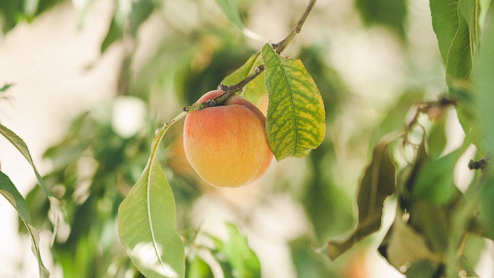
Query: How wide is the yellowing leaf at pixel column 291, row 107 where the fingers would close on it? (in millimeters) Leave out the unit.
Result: 34
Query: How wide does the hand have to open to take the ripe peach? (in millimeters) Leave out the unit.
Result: 61
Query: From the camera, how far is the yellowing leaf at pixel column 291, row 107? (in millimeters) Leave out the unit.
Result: 393
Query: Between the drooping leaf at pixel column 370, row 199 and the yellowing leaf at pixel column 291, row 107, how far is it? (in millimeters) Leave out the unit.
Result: 130
